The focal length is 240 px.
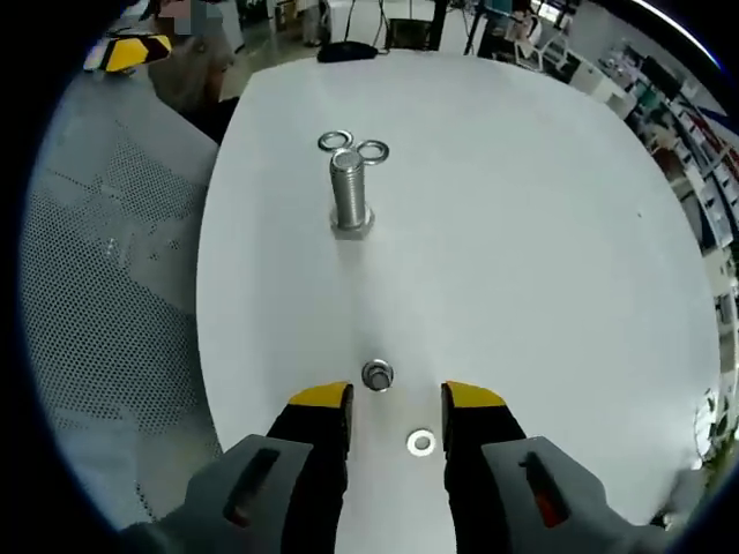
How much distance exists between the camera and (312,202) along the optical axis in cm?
19.5

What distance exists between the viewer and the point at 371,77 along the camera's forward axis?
0.289m

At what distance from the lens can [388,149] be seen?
0.727ft

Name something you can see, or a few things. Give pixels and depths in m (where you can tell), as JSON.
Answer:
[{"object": "white table", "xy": [520, 231], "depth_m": 0.197}, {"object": "small washer", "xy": [422, 441], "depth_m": 0.136}, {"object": "thicker nut-like ring", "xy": [375, 375]}, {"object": "upright threaded stud", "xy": [349, 191], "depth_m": 0.140}]

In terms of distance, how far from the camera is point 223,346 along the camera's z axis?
5.88 inches

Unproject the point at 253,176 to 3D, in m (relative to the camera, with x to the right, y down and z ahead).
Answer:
(-0.134, -0.102, 0.206)

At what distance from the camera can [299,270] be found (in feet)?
0.569

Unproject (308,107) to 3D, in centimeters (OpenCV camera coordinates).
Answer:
(-10.0, -22.0, 25.1)

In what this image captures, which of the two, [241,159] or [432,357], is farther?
[241,159]

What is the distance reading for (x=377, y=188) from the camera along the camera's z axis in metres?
0.203

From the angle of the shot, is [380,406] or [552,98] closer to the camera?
[380,406]

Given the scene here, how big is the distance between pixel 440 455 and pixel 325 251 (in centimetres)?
17.2

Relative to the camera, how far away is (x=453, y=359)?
0.157 m

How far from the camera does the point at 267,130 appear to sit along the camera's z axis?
9.19 inches

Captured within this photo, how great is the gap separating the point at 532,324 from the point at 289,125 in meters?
0.329

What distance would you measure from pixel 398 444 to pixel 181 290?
0.226 metres

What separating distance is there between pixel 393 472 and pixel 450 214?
0.675 ft

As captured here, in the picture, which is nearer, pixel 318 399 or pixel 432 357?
pixel 318 399
